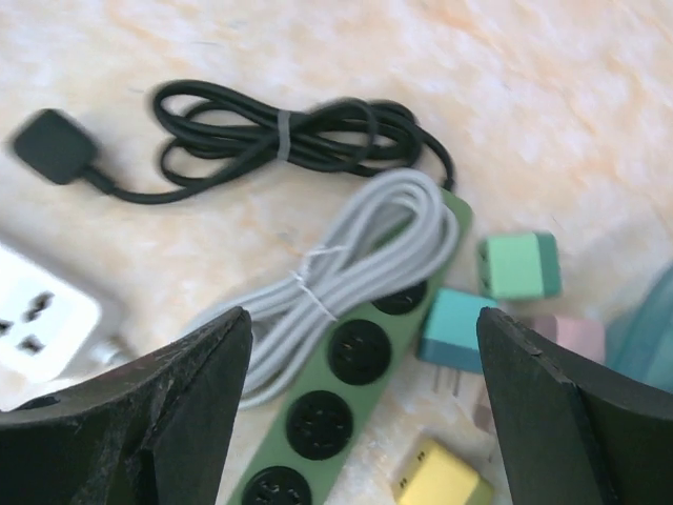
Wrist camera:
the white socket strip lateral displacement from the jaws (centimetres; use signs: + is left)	18.8
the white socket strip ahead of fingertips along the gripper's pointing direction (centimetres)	5.2
